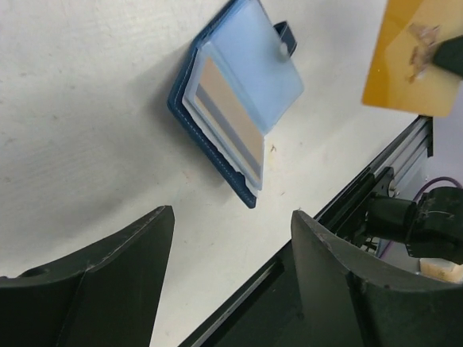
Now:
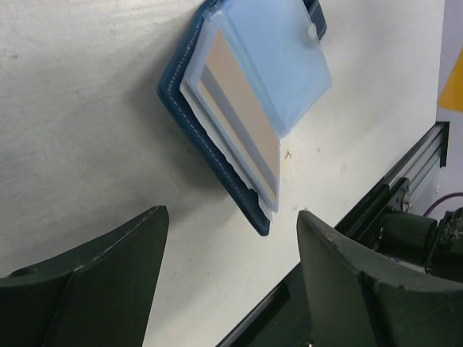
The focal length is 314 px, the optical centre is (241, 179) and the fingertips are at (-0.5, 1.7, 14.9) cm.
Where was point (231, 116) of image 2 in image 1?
[221, 120]
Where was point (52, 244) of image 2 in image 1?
[99, 216]
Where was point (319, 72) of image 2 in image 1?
[293, 80]
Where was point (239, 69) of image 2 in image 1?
[226, 83]
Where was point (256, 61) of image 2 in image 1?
[240, 76]
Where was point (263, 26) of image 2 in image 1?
[243, 49]
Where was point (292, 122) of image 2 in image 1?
[273, 121]
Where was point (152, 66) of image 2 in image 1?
[162, 85]
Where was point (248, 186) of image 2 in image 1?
[236, 170]
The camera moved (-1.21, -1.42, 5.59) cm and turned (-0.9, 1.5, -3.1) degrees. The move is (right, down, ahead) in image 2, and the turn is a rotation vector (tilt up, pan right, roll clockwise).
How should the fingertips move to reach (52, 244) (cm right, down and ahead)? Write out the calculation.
Match in image 1: (99, 216)
Lens distortion: small
With the camera's turn undone = (99, 216) rotated by (0.9, -1.5, 3.1) degrees = (88, 203)
Disparity in y = 203 - 244 = -41 px
Pixels from centre = 203 - 179 = 24 px
Depth = (focal length · move down - pixels from centre · move ahead) / disparity = (314 · (-1.42) - 24 · 5.59) / (-41) = (-445.88 - 134.16) / (-41) = -580.04 / (-41) = 14.1 cm
Right of the camera = (x - centre x) · depth / focal length = (52 - 241) · 14.1 / 314 = -8.5 cm
Down from the camera = (y - centre y) · depth / focal length = (244 - 179) · 14.1 / 314 = 2.9 cm
From the fingertips = (right, down, depth) - fingertips = (-8.5, 2.9, 14.1) - (-0.5, 1.7, 14.9) = (-8.0, 1.2, -0.8) cm
Between the fingers? no
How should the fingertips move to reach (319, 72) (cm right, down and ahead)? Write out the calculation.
Match in image 1: (293, 80)
Lens distortion: small
With the camera's turn undone = (293, 80) rotated by (0.9, -1.5, 3.1) degrees = (290, 78)
Disparity in x = 290 - 319 = -29 px
Pixels from centre = 290 - 241 = 49 px
Depth = (focal length · move right - pixels from centre · move ahead) / disparity = (314 · (-1.21) - 49 · 5.59) / (-29) = (-379.94 - 273.91) / (-29) = -653.85 / (-29) = 22.5 cm
Right of the camera = (x - centre x) · depth / focal length = (319 - 241) · 22.5 / 314 = 5.6 cm
Down from the camera = (y - centre y) · depth / focal length = (72 - 179) · 22.5 / 314 = -7.7 cm
From the fingertips = (right, down, depth) - fingertips = (5.6, -7.7, 22.5) - (-0.5, 1.7, 14.9) = (6.1, -9.4, 7.6) cm
Between the fingers? no
